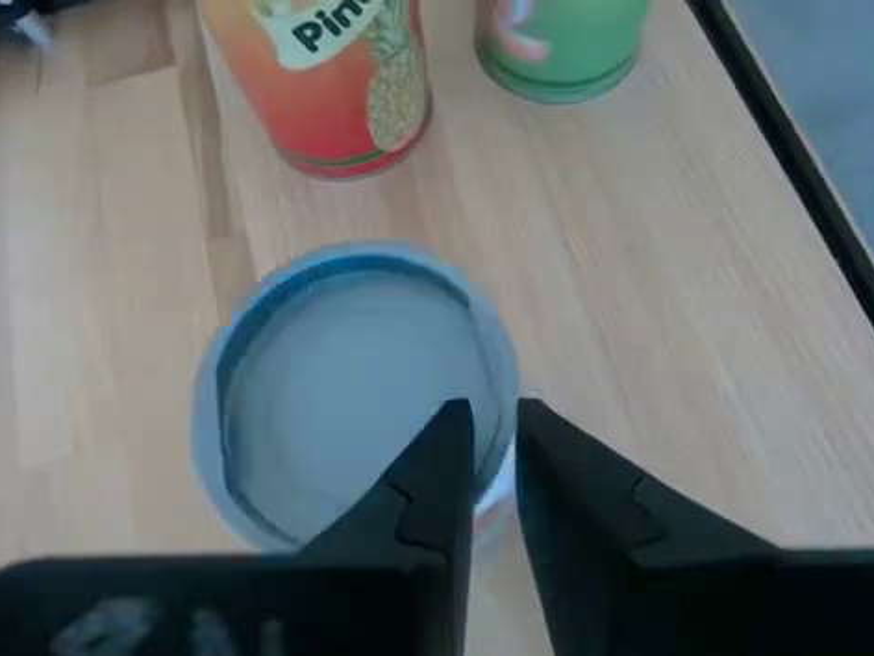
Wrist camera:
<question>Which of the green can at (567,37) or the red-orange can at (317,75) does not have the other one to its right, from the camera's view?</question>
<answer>the green can</answer>
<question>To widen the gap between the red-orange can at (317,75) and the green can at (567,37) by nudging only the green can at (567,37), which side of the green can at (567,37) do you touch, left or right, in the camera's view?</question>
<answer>left</answer>
